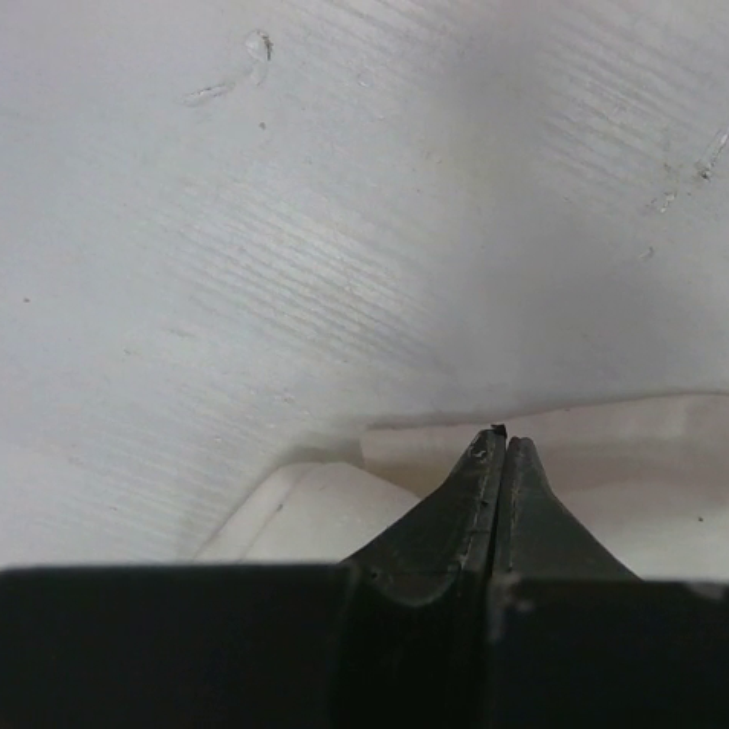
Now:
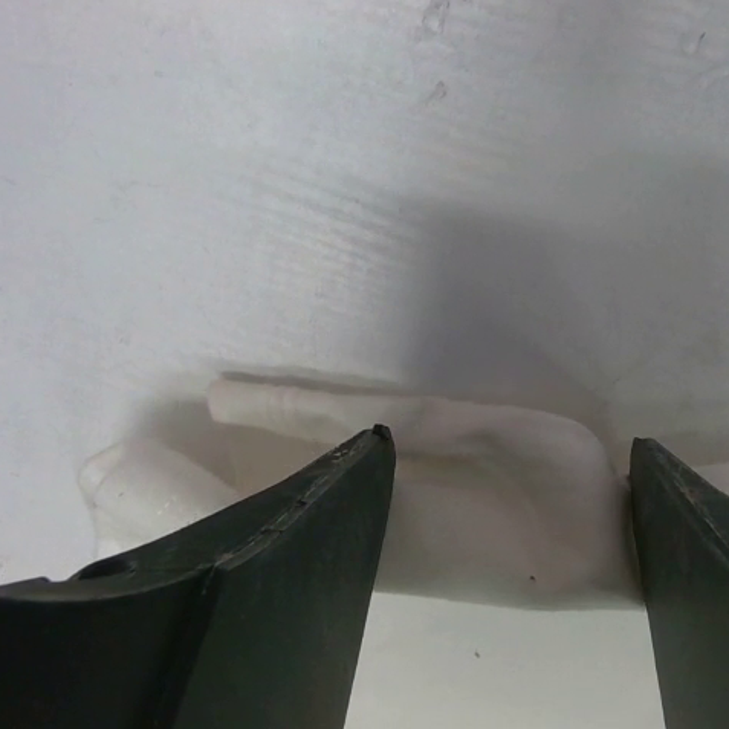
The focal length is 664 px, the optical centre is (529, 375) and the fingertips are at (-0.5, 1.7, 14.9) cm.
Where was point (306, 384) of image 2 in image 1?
[450, 422]
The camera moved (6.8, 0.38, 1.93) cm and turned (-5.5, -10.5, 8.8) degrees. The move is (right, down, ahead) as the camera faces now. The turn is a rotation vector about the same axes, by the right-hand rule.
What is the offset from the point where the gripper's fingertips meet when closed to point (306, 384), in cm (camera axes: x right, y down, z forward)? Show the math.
Same point in image 1: (450, 422)
Lens distortion: small
Without the rotation = (450, 422) rotated by (5.5, 10.5, -8.8) degrees = (575, 360)
Shift in x = 575 - 306 = 269 px
Pixels from centre = 575 - 529 = 46 px
Depth = (focal length * move right - pixels from centre * move ahead) / shift = (664 * 6.8 - 46 * 1.93) / 269 = (4515.2 - 88.78) / 269 = 4426.42 / 269 = 16.5 cm
Right of the camera = (x - centre x) * depth / focal length = (306 - 529) * 16.5 / 664 = -5.5 cm
Down from the camera = (y - centre y) * depth / focal length = (384 - 375) * 16.5 / 664 = 0.2 cm
From the fingertips = (right, down, depth) - fingertips = (-5.5, 0.2, 16.5) - (-0.5, 1.7, 14.9) = (-5.0, -1.5, 1.6) cm
Is that point where the fingertips would close? no
